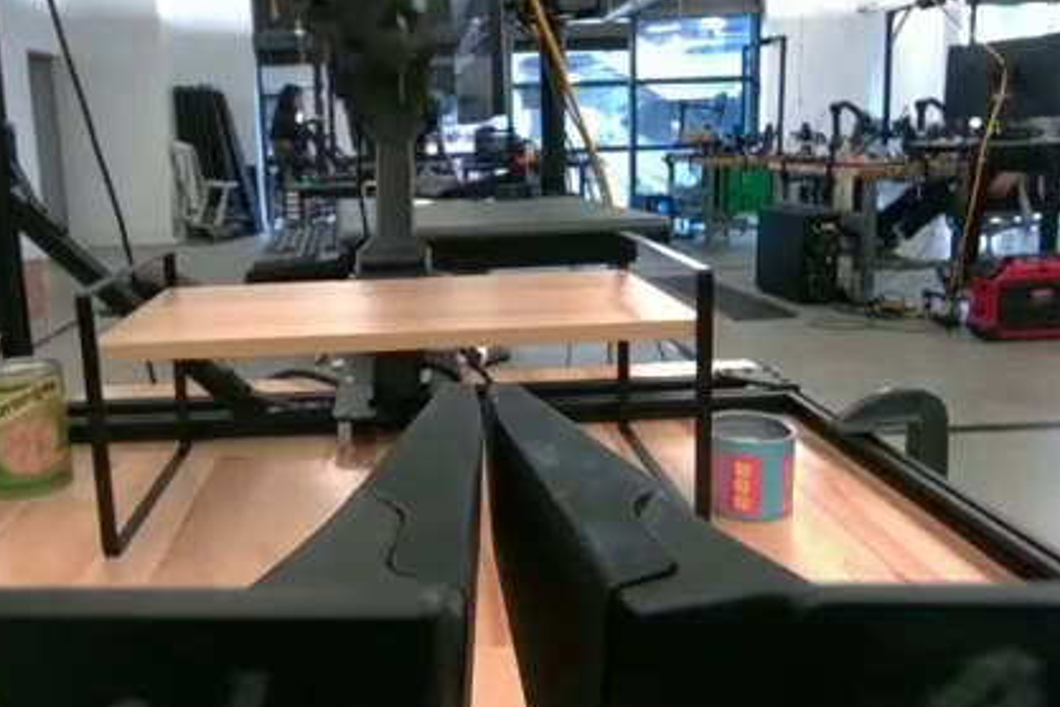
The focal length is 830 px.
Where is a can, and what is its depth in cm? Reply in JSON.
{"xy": [19, 385], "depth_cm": 64.2}
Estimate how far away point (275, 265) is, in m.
1.186
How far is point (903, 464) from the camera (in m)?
0.621
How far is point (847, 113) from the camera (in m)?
5.438
